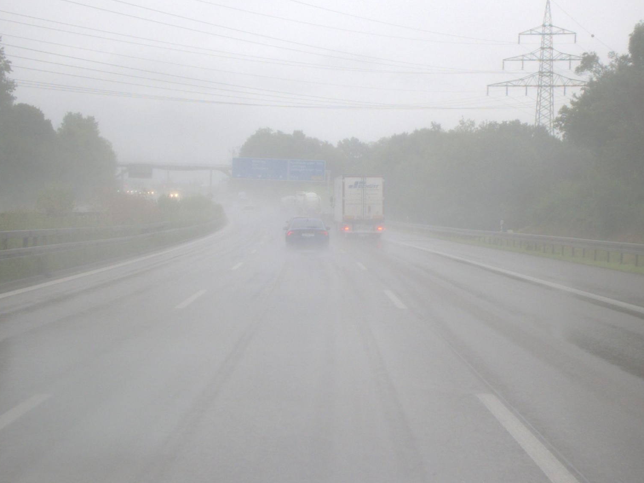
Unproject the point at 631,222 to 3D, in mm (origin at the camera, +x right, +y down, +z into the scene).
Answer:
(13835, -839, 65084)

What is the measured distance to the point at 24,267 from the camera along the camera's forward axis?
33.4m

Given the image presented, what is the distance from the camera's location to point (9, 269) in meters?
32.0

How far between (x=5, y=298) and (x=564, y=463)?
62.7 ft

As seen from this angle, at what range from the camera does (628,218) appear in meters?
65.0

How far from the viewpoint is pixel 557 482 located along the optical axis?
836 cm

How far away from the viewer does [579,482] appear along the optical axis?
8446 mm

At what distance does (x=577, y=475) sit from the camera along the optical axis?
866 centimetres

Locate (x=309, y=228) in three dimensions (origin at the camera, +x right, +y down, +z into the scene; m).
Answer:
(-0.52, -0.49, 57.17)

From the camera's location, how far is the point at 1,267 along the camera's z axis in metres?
31.1

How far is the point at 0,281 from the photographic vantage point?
30.9 m

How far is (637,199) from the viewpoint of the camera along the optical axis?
6512 cm

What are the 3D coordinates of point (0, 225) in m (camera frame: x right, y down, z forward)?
(-7.85, -0.39, 35.71)
